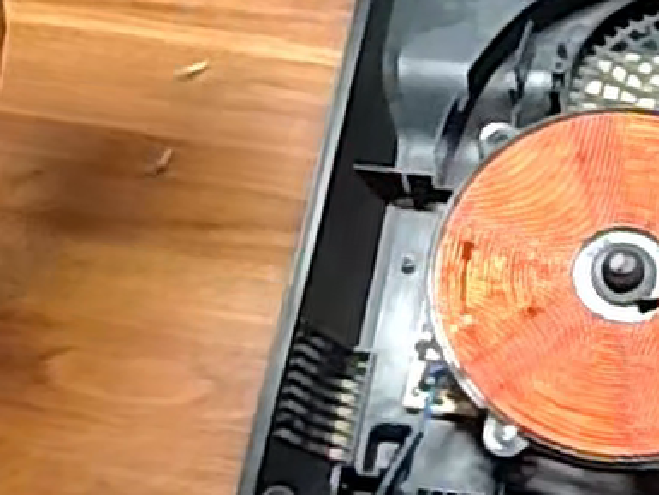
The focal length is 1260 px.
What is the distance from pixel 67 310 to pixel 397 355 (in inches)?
6.16

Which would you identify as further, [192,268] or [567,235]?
[192,268]

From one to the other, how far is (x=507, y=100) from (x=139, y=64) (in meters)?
0.194

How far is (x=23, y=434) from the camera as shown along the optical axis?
0.581 metres

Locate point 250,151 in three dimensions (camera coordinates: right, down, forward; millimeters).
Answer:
(-37, -47, 625)

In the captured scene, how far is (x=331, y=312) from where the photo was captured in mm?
551

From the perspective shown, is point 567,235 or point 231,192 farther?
point 231,192

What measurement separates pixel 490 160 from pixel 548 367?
0.327 ft

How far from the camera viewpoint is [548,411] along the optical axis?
488mm

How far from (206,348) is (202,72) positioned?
0.483 ft

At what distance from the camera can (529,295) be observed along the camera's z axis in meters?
0.509

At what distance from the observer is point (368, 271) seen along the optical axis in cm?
56.4

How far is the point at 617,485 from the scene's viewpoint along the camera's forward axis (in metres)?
0.523

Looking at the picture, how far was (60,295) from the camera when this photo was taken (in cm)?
60.2

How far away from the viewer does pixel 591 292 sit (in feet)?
1.657

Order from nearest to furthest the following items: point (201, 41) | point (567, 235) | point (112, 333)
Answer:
point (567, 235) < point (112, 333) < point (201, 41)

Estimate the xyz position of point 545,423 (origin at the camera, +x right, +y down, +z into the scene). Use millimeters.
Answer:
(84, 69, 486)

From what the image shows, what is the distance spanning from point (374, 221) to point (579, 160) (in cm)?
9.8

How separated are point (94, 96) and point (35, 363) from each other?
13.5cm

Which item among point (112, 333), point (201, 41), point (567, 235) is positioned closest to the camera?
point (567, 235)

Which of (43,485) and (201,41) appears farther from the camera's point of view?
(201,41)

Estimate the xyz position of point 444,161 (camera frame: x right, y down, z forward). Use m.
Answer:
(0.052, -0.039, 0.571)

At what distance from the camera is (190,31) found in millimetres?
660
